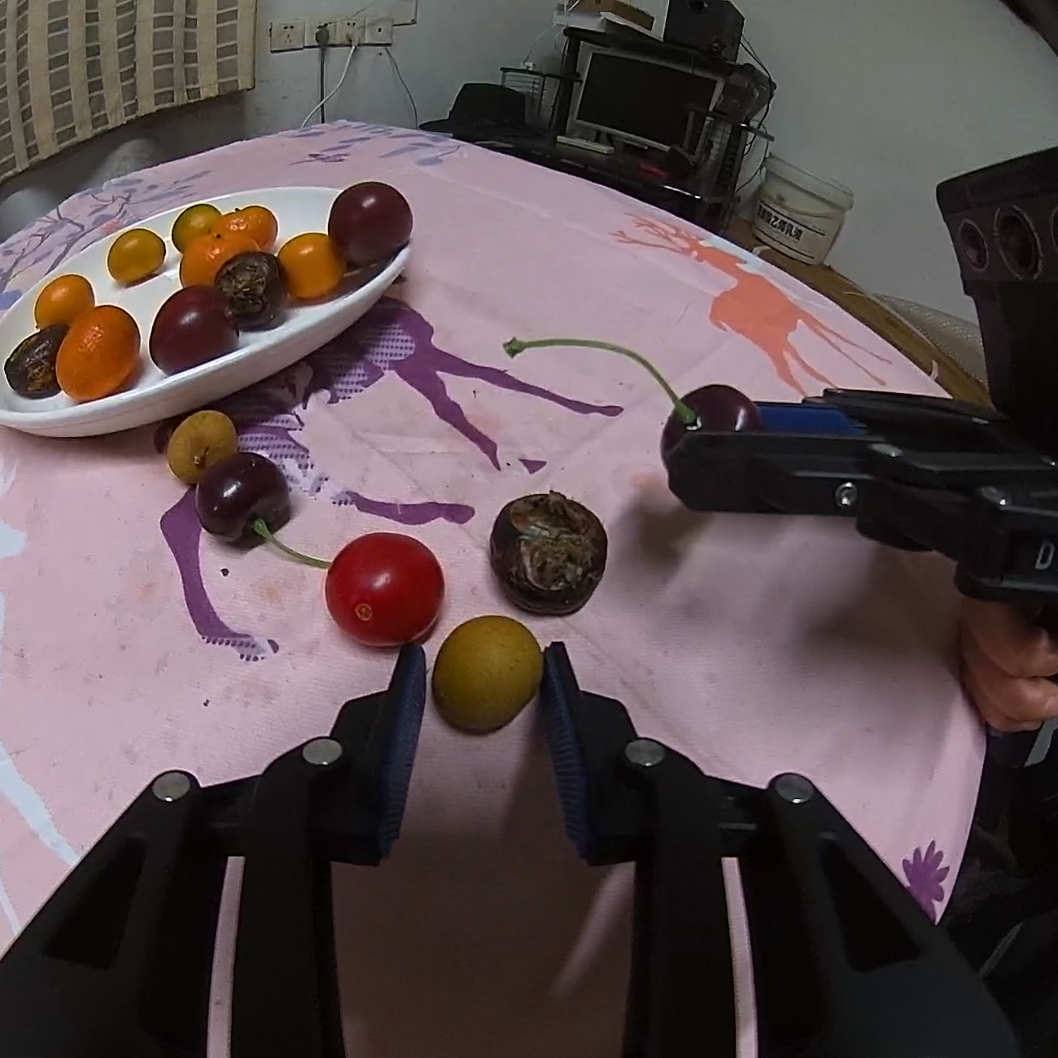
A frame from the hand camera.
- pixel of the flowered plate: Flowered plate not found
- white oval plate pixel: (107,416)
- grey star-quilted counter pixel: Can't see any grey star-quilted counter
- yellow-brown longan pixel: (487,674)
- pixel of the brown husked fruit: (548,552)
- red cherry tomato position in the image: (385,588)
